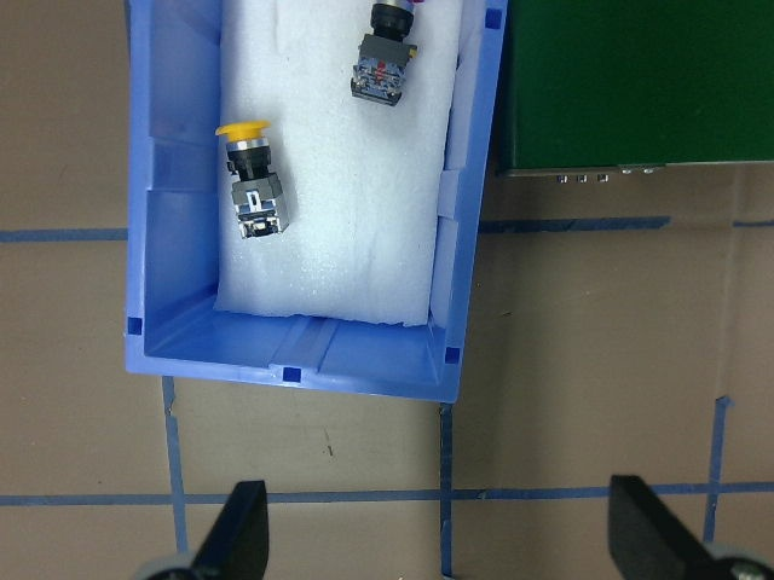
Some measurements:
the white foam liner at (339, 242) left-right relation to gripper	Left.
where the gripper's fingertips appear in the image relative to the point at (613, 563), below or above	Above.
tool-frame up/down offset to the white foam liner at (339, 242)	Up by 6.5 cm.
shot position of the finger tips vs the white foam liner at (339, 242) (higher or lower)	Lower.
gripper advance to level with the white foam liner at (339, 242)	27.7 cm.
